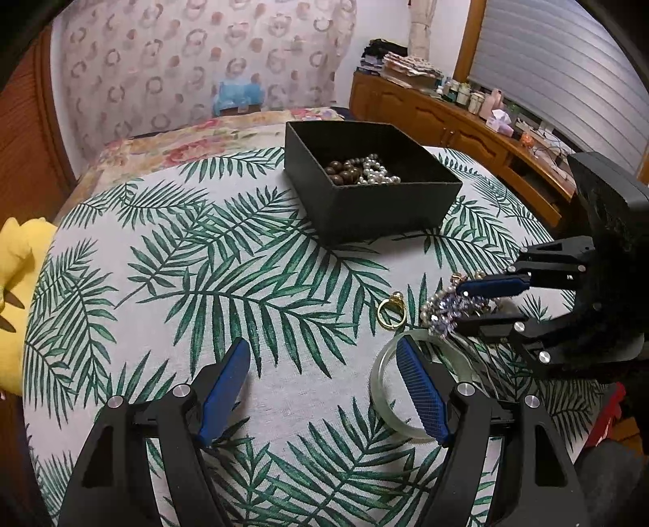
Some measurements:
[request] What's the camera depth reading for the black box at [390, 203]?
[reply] around 6.9 in
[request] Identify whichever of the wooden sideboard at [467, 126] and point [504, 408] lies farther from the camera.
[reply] the wooden sideboard at [467, 126]
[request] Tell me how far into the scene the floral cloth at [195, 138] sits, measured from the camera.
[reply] around 36.1 in
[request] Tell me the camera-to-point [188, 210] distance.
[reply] around 8.0 in
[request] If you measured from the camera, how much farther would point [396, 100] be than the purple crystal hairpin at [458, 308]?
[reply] around 48.2 in
